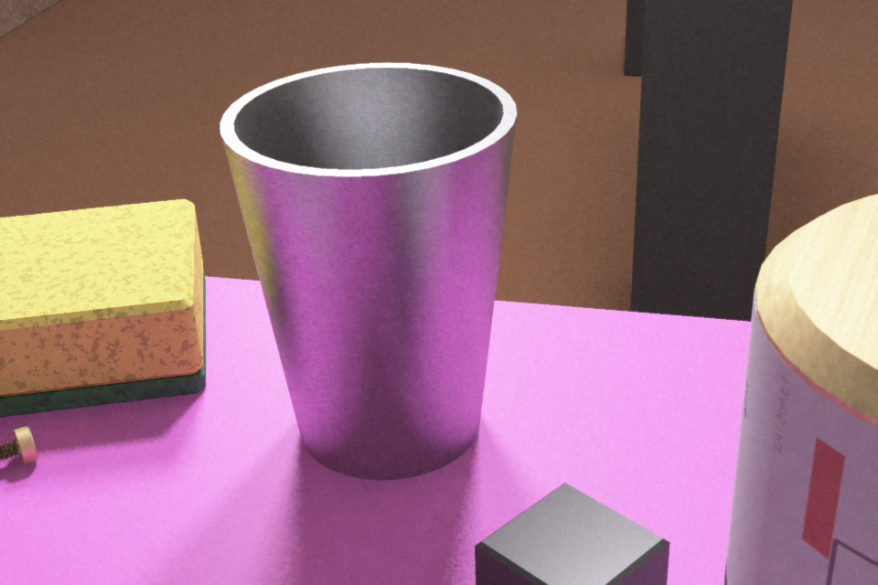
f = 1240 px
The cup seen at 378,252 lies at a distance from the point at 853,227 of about 4.5 inches.
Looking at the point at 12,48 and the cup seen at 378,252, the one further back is the point at 12,48.
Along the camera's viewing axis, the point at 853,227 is 7.4 inches out.
